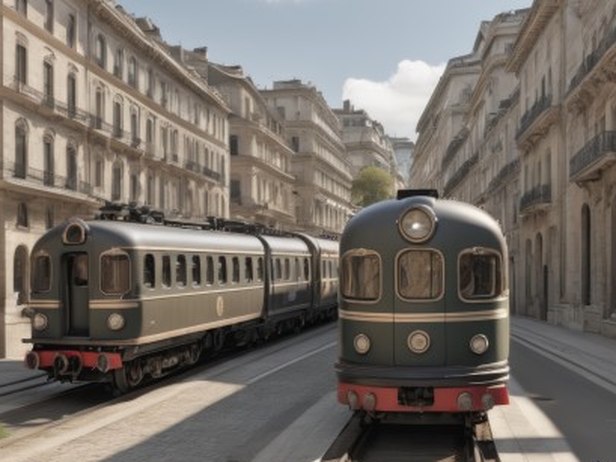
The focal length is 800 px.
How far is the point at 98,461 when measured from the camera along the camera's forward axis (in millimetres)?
10488

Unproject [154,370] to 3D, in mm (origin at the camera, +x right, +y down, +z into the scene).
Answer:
(-3367, 3069, 17298)

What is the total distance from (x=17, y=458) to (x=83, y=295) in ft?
17.7

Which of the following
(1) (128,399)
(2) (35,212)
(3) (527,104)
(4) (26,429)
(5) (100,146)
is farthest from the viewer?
(3) (527,104)

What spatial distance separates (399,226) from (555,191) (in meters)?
30.5

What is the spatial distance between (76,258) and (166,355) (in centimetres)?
339

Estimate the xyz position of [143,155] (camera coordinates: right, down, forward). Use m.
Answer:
(-8.43, -3.86, 40.54)

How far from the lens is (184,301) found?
59.3 ft

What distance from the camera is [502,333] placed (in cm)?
1141

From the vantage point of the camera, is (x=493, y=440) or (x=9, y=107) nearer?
(x=493, y=440)

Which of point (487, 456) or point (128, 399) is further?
point (128, 399)

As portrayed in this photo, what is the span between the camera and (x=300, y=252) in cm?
2915

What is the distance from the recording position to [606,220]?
32576 millimetres

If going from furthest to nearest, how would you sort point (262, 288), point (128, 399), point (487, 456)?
point (262, 288)
point (128, 399)
point (487, 456)

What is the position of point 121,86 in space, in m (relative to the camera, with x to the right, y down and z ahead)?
(-9.01, -6.97, 38.05)

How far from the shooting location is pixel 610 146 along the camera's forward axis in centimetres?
3054

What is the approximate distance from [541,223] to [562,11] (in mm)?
11333

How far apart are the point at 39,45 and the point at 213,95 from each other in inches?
929

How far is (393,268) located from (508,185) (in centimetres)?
4481

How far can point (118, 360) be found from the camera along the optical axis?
15.2 meters

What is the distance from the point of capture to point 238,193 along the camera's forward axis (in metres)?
64.5

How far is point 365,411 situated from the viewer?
11740 millimetres
